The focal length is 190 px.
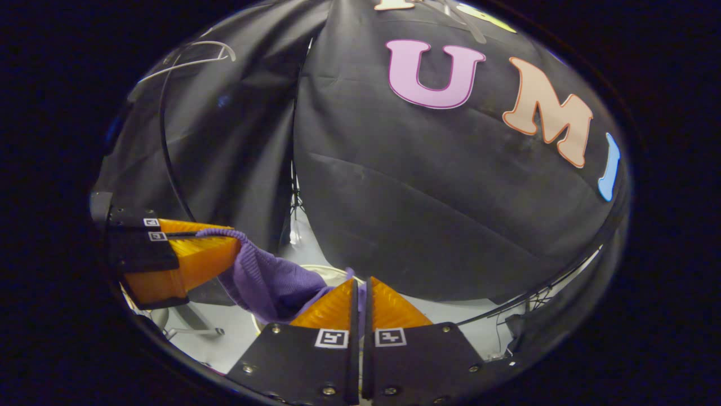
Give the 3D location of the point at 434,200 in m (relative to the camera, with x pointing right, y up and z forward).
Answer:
(0.224, 0.026, 0.526)

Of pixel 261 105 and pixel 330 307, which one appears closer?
pixel 330 307

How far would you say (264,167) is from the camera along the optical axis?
579 millimetres

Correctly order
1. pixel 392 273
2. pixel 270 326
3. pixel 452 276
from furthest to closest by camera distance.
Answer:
pixel 392 273
pixel 452 276
pixel 270 326

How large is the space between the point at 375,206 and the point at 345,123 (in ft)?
1.117

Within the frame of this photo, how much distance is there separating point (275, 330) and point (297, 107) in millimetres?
735

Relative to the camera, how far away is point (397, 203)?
23.13 inches

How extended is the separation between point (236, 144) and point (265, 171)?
168 mm

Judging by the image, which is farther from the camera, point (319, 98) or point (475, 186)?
point (319, 98)

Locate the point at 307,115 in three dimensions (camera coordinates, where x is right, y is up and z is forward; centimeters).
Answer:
(-20.2, 38.7, 55.9)

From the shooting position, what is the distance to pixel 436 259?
630mm

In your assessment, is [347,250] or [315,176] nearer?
[315,176]

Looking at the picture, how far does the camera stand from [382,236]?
683 mm

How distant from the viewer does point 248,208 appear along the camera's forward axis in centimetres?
62.0

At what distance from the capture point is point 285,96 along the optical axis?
0.497m

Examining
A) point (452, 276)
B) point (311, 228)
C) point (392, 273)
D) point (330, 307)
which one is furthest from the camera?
point (311, 228)

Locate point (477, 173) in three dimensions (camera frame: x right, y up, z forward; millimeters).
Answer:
(329, 109, 424)

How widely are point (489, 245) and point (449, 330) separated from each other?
1.977 ft

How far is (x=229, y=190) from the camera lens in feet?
1.761

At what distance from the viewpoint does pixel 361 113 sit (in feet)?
1.604

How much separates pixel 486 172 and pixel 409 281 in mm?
622

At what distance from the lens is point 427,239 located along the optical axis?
0.602m

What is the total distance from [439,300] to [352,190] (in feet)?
2.484
